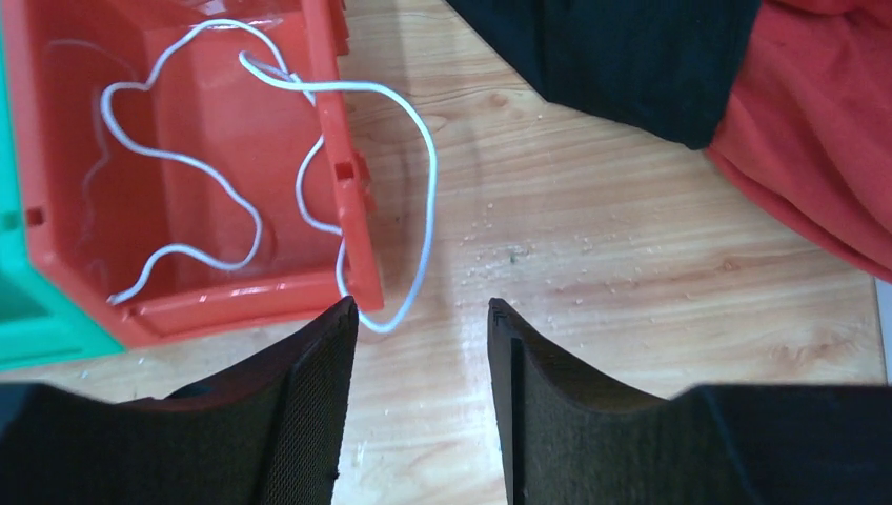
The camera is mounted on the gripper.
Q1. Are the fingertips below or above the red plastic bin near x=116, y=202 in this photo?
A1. Below.

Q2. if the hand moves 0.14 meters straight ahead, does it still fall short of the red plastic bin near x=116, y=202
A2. Nope.

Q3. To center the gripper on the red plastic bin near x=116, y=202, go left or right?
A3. left

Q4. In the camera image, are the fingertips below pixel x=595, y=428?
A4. Nope.

